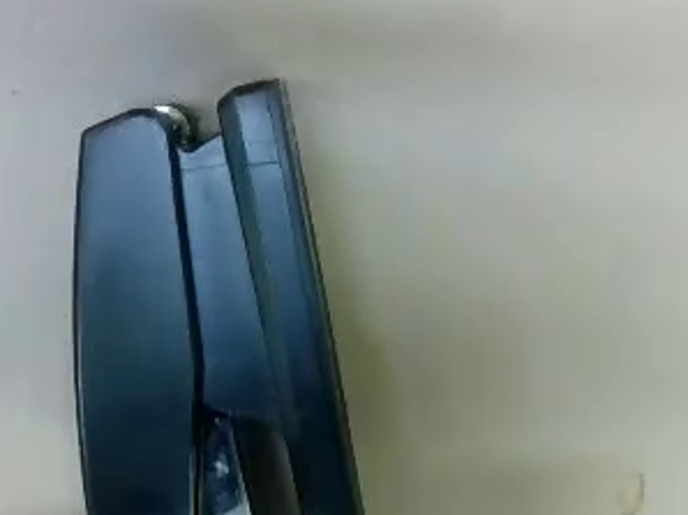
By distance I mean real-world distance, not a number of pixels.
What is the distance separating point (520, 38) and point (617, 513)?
107mm

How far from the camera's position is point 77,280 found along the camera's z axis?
13.0cm

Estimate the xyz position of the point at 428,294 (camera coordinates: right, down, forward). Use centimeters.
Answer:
(1.7, 0.7, 16.3)

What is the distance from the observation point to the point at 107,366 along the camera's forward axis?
13.2 cm

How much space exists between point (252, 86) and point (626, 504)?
125 millimetres

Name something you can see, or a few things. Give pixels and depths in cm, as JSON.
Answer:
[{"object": "stapler", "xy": [211, 407], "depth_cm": 13.6}]

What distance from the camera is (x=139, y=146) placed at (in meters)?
0.12

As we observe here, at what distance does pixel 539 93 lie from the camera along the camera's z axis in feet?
0.52

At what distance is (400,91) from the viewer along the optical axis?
155mm

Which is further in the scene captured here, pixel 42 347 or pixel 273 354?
pixel 42 347

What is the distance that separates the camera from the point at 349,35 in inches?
5.99

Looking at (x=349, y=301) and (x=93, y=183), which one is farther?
(x=349, y=301)

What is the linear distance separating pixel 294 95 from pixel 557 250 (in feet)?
0.20

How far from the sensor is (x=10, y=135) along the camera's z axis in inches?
5.87

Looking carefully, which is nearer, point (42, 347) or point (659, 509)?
point (42, 347)

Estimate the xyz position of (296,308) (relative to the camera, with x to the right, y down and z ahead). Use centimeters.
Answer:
(-0.7, 0.8, 13.0)

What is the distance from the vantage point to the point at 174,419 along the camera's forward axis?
0.13 m

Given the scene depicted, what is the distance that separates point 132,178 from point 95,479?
53 mm
